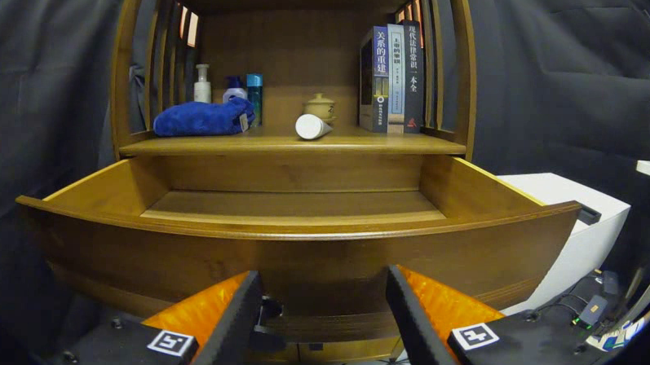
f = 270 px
(1) Between the small dark knob at (269, 310) and the small lidded pot at (320, 107), which is further from where the shot was taken?
Solution: small lidded pot
(2) am i right that the countertop at (290, 142) is further from camera than the folded blue cloth at (203, 116)
Solution: no
(3) Seen from the camera, which is farther off, the spot at (537, 270) or the spot at (433, 87)?
Solution: spot at (433, 87)
(4) the depth at the spot at (241, 40) in inches?
Solution: 24
